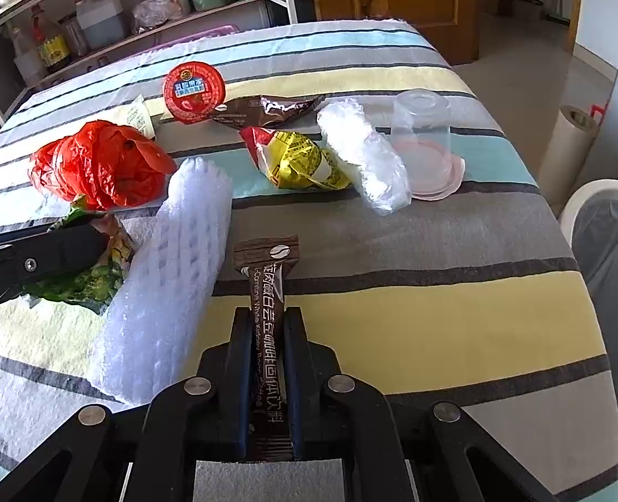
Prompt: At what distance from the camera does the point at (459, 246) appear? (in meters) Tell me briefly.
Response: Depth: 0.15 m.

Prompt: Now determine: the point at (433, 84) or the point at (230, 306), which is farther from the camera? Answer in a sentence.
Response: My answer is the point at (433, 84).

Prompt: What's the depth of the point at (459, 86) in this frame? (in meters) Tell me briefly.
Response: 0.23 m, roughly.

